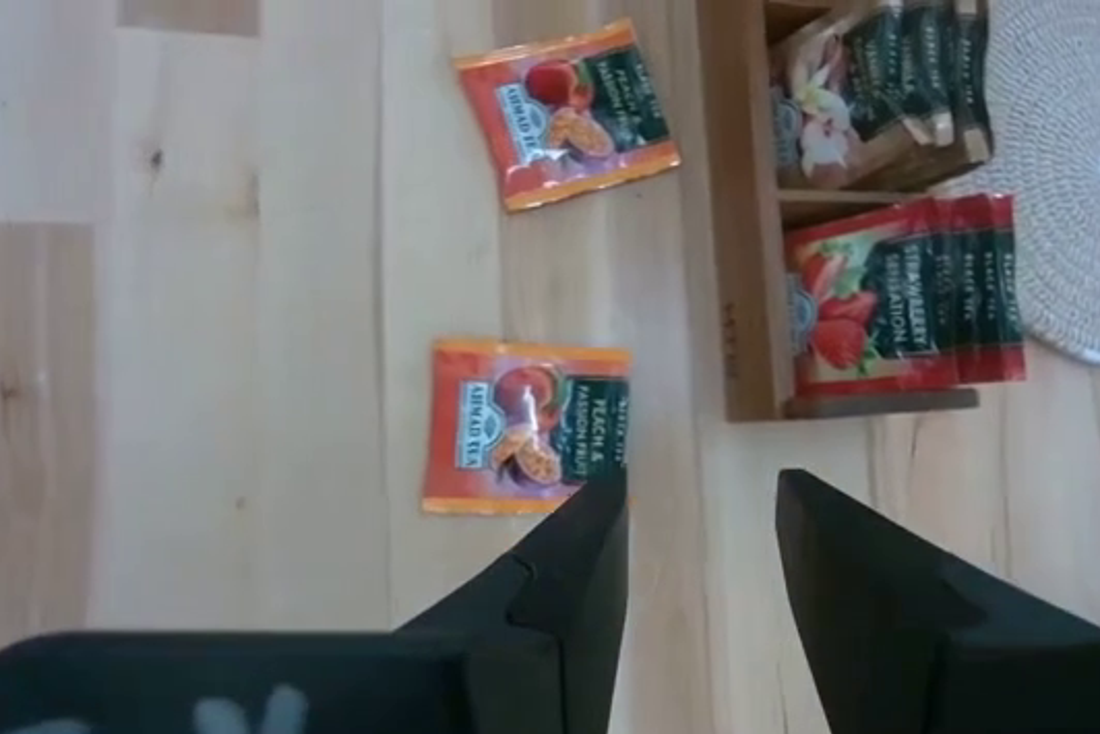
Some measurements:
Measured side to side, is the orange tea sachet at column 561, row 94 larger than 10 cm? Yes or no?
No.
